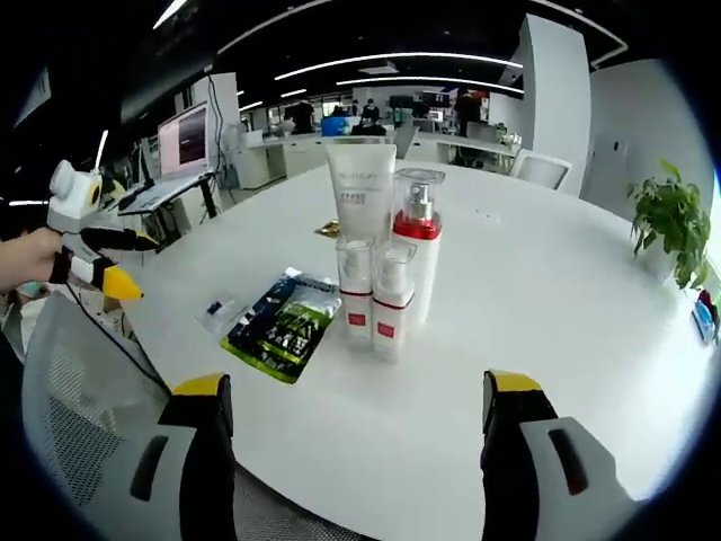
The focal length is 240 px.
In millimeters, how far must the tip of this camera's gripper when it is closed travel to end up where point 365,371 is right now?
101

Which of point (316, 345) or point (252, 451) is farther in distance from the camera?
point (316, 345)

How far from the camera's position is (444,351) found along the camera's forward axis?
0.229m

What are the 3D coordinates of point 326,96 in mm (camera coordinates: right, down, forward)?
(-729, -4162, 4534)

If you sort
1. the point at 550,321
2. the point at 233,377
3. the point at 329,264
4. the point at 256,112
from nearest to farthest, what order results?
the point at 233,377, the point at 550,321, the point at 329,264, the point at 256,112

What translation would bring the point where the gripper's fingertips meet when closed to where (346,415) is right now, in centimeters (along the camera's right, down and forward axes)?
(-2.0, 7.1, 5.5)

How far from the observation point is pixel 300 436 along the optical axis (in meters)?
0.165

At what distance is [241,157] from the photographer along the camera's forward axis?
309.8 cm

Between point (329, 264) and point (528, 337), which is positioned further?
point (329, 264)

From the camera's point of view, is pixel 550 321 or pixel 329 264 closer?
pixel 550 321

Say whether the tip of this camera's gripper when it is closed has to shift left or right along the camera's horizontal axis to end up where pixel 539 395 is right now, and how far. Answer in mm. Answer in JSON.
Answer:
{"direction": "right", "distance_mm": 64}

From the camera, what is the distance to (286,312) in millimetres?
283

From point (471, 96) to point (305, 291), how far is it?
4.477 meters

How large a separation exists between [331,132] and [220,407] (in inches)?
115.64

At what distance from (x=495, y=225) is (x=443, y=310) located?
0.995 feet

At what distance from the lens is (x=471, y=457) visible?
0.135 meters

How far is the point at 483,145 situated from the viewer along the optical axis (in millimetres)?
2007

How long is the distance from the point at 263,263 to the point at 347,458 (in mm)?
327

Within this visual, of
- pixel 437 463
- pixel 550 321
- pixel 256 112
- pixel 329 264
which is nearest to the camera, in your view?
pixel 437 463

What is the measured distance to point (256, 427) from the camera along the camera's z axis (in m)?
0.169

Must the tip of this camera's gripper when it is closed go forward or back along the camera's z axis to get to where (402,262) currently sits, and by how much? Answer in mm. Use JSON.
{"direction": "forward", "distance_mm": 27}

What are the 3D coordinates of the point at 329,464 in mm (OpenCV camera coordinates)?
(-22, 156, 145)

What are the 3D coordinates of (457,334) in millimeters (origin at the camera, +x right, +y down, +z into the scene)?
(113, 70, 245)

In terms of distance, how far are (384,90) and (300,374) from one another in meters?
6.080

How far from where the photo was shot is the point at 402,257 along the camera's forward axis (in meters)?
0.156

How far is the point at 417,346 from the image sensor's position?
23.8cm

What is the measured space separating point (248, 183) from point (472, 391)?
12.947 ft
